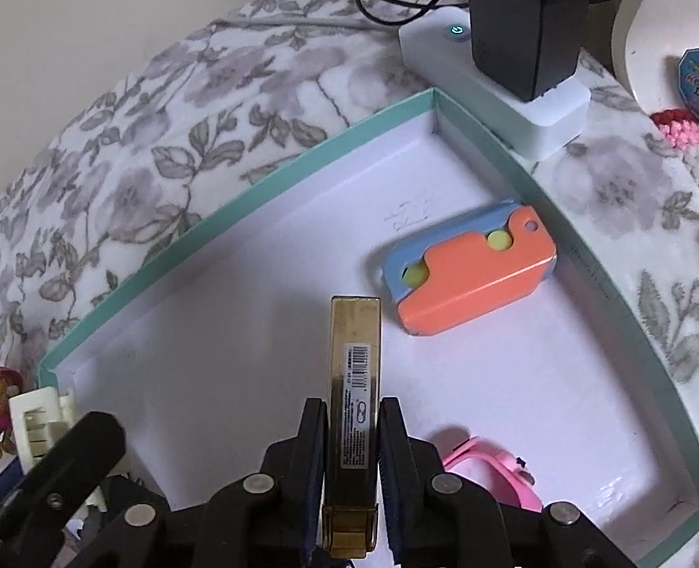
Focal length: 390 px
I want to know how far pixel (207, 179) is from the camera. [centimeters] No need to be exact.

24 cm

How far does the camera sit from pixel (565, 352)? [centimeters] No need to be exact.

14 cm

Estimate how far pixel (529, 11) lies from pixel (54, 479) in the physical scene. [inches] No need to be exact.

9 in

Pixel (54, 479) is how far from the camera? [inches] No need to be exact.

3 in

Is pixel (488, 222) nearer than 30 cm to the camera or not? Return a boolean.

true

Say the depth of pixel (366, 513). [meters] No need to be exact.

0.10 m

